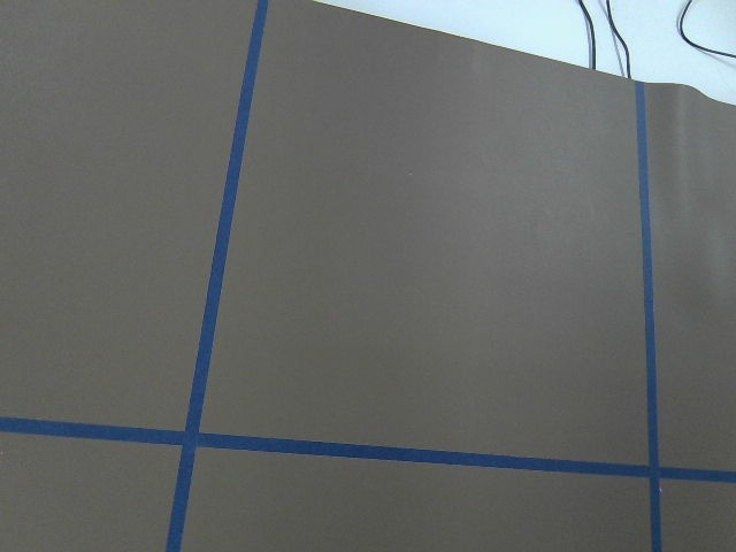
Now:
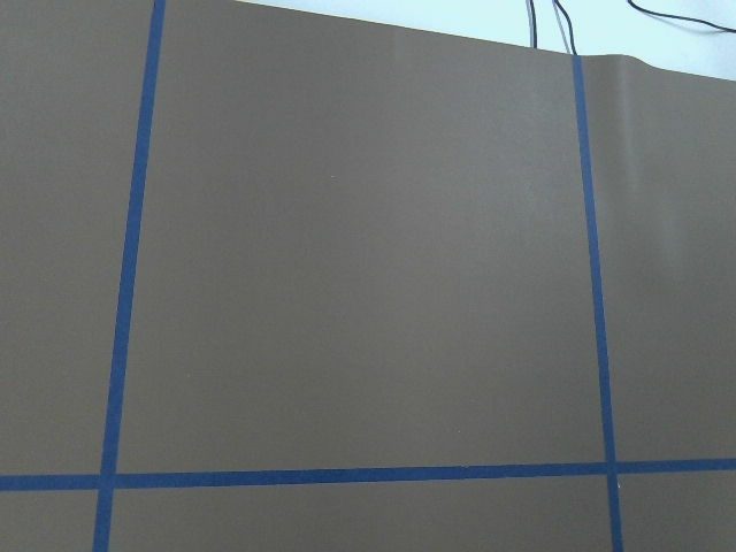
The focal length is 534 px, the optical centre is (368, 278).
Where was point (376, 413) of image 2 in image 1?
[439, 399]
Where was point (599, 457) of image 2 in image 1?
[644, 460]
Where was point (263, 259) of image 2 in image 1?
[344, 246]
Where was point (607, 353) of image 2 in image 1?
[655, 363]
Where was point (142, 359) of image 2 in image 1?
[229, 328]
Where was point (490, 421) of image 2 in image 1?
[543, 417]
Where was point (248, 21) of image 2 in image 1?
[342, 26]
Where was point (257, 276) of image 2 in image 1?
[337, 261]
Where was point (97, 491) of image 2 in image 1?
[181, 447]
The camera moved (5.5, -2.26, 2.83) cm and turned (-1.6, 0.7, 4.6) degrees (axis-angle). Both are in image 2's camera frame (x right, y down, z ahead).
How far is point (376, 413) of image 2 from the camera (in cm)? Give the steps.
Match in image 1: (439, 399)
Lens distortion: small
With the camera's turn undone = (439, 399) rotated by (1.6, -0.7, -4.6) degrees = (441, 377)
Shift in x = 441 − 376 = 65 px
Pixels from centre = 441 − 368 = 73 px
Depth = (focal length × move right − pixels from centre × move ahead) / shift = (534 × 5.5 − 73 × 2.83) / 65 = (2937 − 206.59) / 65 = 2730.41 / 65 = 42.0 cm
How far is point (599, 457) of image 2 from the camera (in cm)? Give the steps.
Match in image 1: (644, 460)
Lens distortion: small
With the camera's turn undone = (644, 460) rotated by (1.6, -0.7, -4.6) degrees = (646, 420)
Shift in x = 646 − 599 = 47 px
Pixels from centre = 646 − 368 = 278 px
Depth = (focal length × move right − pixels from centre × move ahead) / shift = (534 × 5.5 − 278 × 2.83) / 47 = (2937 − 786.74) / 47 = 2150.26 / 47 = 45.8 cm
